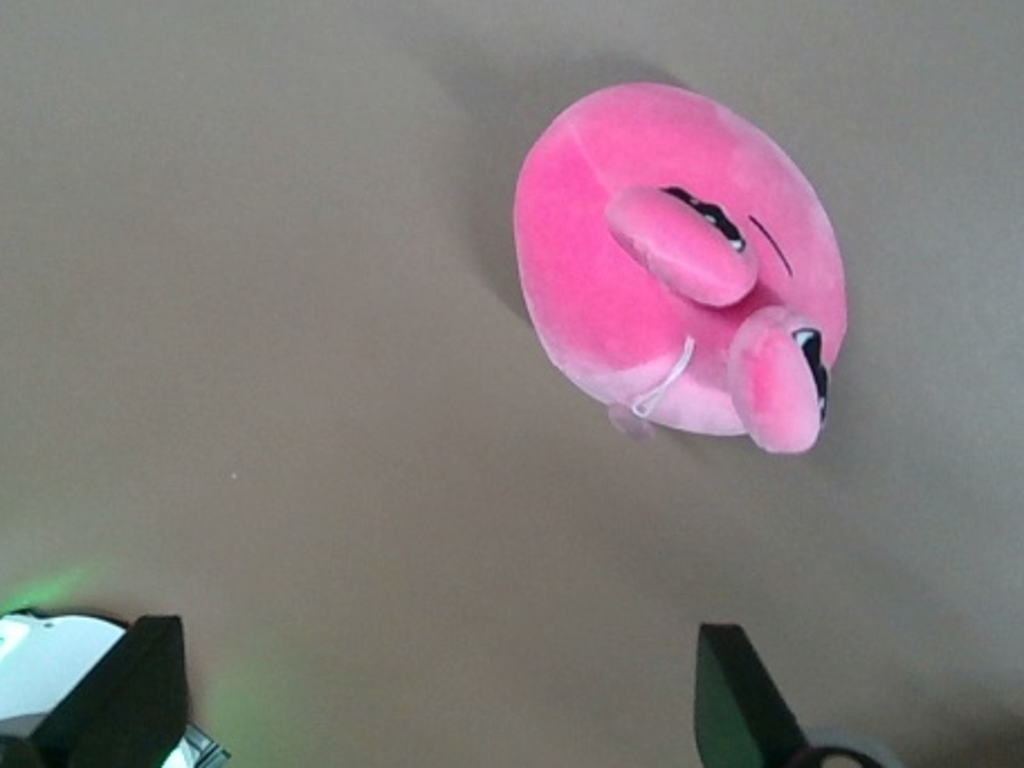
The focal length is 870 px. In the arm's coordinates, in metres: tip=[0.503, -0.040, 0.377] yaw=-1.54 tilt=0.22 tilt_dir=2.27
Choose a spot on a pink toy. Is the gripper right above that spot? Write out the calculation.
Pink toy: at (681, 270)
Where the gripper would land: (569, 358)
Gap right in the picture ≈ 0.049 m
Gap up in the picture ≈ 0.053 m
Picture right, in the arm's axes = (cos(yaw), sin(yaw)) = (cos(-1.54), sin(-1.54)) = (0.031, -1.000)
Picture up, in the arm's axes = (-sin(yaw), cos(yaw)) = (1.000, 0.031)
Move = gap right × picture right + gap up × picture up = 0.049 × (0.031, -1.000) + 0.053 × (1.000, 0.031) = (0.055, -0.047) m
Target = tip + move = (0.503, -0.040) + (0.055, -0.047) = (0.558, -0.087) m
Length of the move = √(0.055² + (-0.047)²) = 0.072 m
Lined up (within 0.02 m)? 0.072 ≥ 0.02, so no
